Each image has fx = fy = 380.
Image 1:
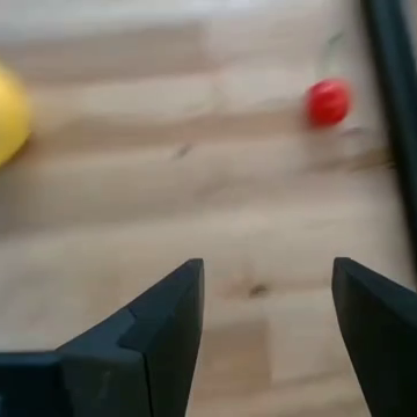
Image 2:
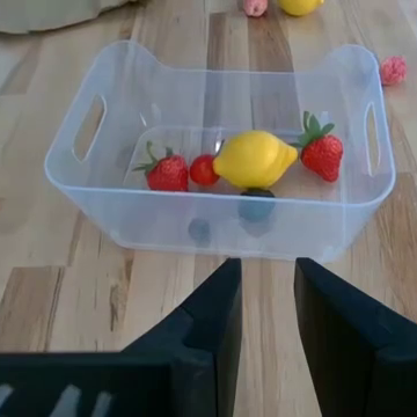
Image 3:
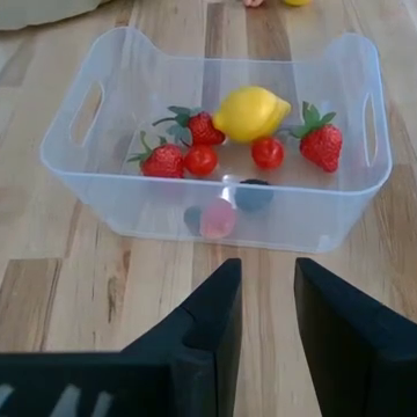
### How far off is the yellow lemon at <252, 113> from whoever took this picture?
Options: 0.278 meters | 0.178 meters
0.278 meters

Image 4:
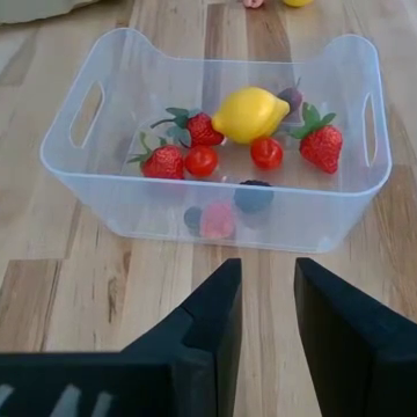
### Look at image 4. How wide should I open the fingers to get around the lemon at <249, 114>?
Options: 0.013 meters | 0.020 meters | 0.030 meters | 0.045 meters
0.045 meters

